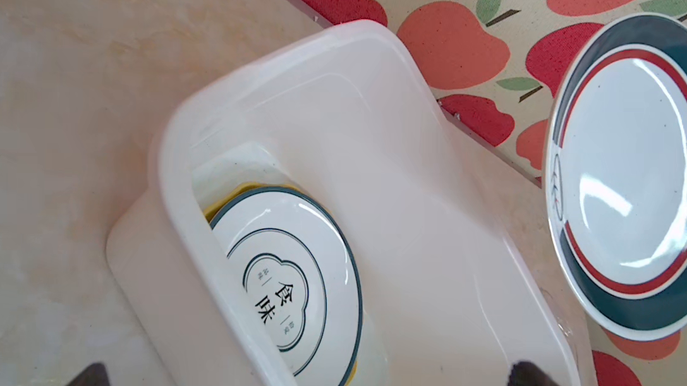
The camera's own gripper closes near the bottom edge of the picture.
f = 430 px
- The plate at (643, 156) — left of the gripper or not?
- Nope.
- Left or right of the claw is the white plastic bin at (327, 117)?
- Right.
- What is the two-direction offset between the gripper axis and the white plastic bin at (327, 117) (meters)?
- Right: 0.013 m and down: 0.067 m.
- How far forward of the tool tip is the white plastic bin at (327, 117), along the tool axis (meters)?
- Approx. 0.286 m.
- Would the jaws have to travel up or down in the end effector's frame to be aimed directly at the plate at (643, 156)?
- Down.
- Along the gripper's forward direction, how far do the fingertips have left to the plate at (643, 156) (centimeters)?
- Approx. 16.3 cm.
